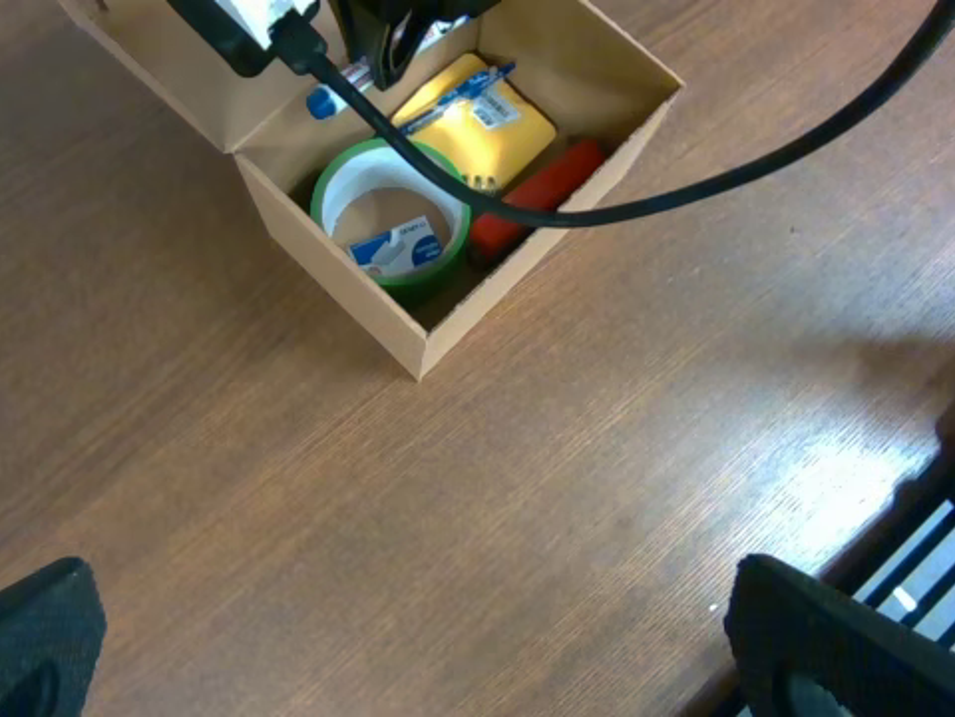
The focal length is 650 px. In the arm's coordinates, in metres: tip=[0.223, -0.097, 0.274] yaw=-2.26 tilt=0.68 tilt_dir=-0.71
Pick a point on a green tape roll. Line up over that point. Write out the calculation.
Green tape roll: pixel (367, 170)
Spot straight below the gripper: (414, 528)
Gap right in the picture ≈ -0.030 m
Gap up in the picture ≈ 0.207 m
Picture right, in the arm's axes = (cos(yaw), sin(yaw)) = (cos(-2.26), sin(-2.26)) = (-0.636, -0.772)
Picture up, in the arm's axes = (-sin(yaw), cos(yaw)) = (0.772, -0.636)
Move = gap right × picture right + gap up × picture up = -0.030 × (-0.636, -0.772) + 0.207 × (0.772, -0.636) = (0.179, -0.108) m
Target = tip + move = (0.223, -0.097) + (0.179, -0.108) = (0.402, -0.205) m
Length of the move = √(0.179² + (-0.108)²) = 0.209 m
Lined up before moving (within 0.02 m)? 0.209 ≥ 0.02, so no
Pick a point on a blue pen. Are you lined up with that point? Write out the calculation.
Blue pen: pixel (486, 78)
Spot straight below the gripper: (414, 528)
Gap right in the picture ≈ 0.044 m
Gap up in the picture ≈ 0.274 m
Picture right, in the arm's axes = (cos(yaw), sin(yaw)) = (cos(-2.26), sin(-2.26)) = (-0.636, -0.772)
Picture up, in the arm's axes = (-sin(yaw), cos(yaw)) = (0.772, -0.636)
Move = gap right × picture right + gap up × picture up = 0.044 × (-0.636, -0.772) + 0.274 × (0.772, -0.636) = (0.184, -0.208) m
Target = tip + move = (0.223, -0.097) + (0.184, -0.208) = (0.407, -0.305) m
Length of the move = √(0.184² + (-0.208)²) = 0.278 m
Lined up (within 0.02 m)? 0.278 ≥ 0.02, so no
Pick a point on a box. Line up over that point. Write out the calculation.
Box: pixel (587, 76)
Spot straight below the gripper: (414, 528)
Gap right in the picture ≈ 0.098 m
Gap up in the picture ≈ 0.253 m
Picture right, in the arm's axes = (cos(yaw), sin(yaw)) = (cos(-2.26), sin(-2.26)) = (-0.636, -0.772)
Picture up, in the arm's axes = (-sin(yaw), cos(yaw)) = (0.772, -0.636)
Move = gap right × picture right + gap up × picture up = 0.098 × (-0.636, -0.772) + 0.253 × (0.772, -0.636) = (0.133, -0.237) m
Target = tip + move = (0.223, -0.097) + (0.133, -0.237) = (0.356, -0.334) m
Length of the move = √(0.133² + (-0.237)²) = 0.272 m
Lined up before moving (within 0.02 m)? 0.272 ≥ 0.02, so no
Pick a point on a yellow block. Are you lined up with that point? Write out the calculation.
Yellow block: pixel (490, 132)
Spot straight below the gripper: (414, 528)
Gap right in the picture ≈ 0.046 m
Gap up in the picture ≈ 0.243 m
Picture right, in the arm's axes = (cos(yaw), sin(yaw)) = (cos(-2.26), sin(-2.26)) = (-0.636, -0.772)
Picture up, in the arm's axes = (-sin(yaw), cos(yaw)) = (0.772, -0.636)
Move = gap right × picture right + gap up × picture up = 0.046 × (-0.636, -0.772) + 0.243 × (0.772, -0.636) = (0.158, -0.190) m
Target = tip + move = (0.223, -0.097) + (0.158, -0.190) = (0.381, -0.287) m
Length of the move = √(0.158² + (-0.190)²) = 0.247 m
Lined up (within 0.02 m)? 0.247 ≥ 0.02, so no
